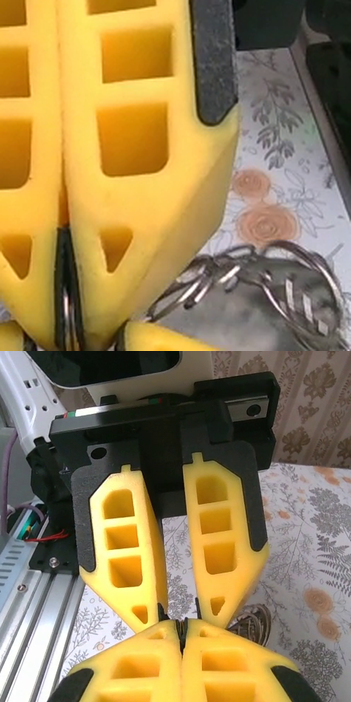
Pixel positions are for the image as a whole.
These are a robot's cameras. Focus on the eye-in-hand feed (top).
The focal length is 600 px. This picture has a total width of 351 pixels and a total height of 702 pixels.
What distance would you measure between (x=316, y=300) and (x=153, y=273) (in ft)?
1.01

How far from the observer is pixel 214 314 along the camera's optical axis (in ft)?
1.24

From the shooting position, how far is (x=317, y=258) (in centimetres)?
39.2

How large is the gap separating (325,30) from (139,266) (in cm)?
35.0

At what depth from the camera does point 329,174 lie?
44.7 centimetres

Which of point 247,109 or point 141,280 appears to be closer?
point 141,280

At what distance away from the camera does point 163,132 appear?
0.295 ft

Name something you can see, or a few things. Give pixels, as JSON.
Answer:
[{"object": "large thin grey metal keyring", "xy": [71, 331]}]

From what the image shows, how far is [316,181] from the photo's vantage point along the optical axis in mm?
442

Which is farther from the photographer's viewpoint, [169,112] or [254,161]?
[254,161]

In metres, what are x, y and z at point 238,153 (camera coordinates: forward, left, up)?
(0.471, -0.046, 0.017)

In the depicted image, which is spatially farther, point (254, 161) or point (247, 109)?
point (247, 109)

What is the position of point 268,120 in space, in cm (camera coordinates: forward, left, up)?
(49.6, -7.1, 4.5)

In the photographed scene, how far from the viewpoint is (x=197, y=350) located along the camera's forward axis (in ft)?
0.27

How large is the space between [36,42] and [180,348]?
0.155ft

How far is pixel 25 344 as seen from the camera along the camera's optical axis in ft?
0.27

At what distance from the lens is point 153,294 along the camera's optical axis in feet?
0.30

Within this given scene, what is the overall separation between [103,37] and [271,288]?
32.0 centimetres
